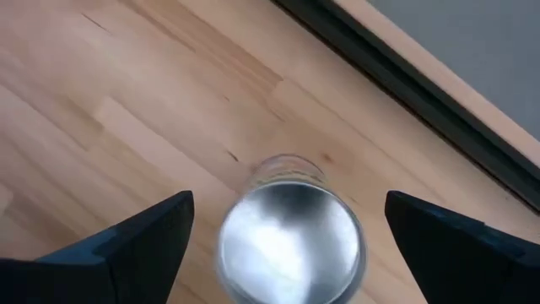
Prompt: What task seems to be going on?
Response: The gripper seems to be picking up or setting down a round, silver-topped object.

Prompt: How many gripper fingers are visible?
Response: Two

Prompt: how far away is the spot at pixel <396, 108> from the camera in this shot
(in centimeters) A rough figure will do.
Response: approx. 23 centimeters

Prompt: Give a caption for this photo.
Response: A shiny round-topped object sits between two black gripper fingers above a light wooden surface.

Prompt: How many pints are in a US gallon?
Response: Eight pints

Prompt: How far is the spot at pixel <461, 90> to the spot at pixel <396, 108> in centimeters? A rough figure will do.
Response: approx. 5 centimeters

Prompt: Estimate how far the desk at pixel <101, 93> lies from the spot at pixel <485, 290> in the physical scene. (in centimeters) A rough figure will do.
Response: approx. 26 centimeters

Prompt: What's the front-to-back distance from the spot at pixel <175, 206> to the spot at pixel <461, 90>, relative to the camera in centimeters? A rough figure will do.
Response: approx. 13 centimeters

